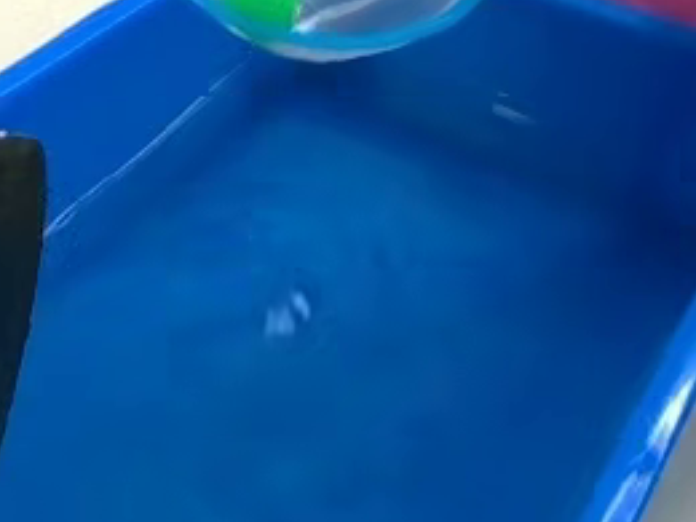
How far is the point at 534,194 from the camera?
34.1 cm

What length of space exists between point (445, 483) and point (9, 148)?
187 mm

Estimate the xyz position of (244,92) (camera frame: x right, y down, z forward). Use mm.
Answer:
(-35, -57, 353)

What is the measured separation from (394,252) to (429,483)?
3.22 inches

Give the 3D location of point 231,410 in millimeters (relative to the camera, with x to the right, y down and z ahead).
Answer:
(-30, 38, 270)

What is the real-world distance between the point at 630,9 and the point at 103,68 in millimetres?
155

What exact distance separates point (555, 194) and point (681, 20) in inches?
2.59

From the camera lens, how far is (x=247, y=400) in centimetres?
27.3

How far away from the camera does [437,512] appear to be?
25.0cm

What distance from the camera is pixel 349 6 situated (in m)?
0.263

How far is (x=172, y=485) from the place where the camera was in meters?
0.252

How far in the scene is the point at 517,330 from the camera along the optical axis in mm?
296

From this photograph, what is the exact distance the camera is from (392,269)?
311 mm

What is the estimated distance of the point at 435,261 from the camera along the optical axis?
1.030 ft

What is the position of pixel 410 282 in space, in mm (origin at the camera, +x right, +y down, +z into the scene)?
(18, 6, 308)

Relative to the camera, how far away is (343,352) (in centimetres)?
28.6

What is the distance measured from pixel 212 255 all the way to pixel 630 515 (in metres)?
0.157

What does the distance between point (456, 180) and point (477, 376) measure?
8.2cm
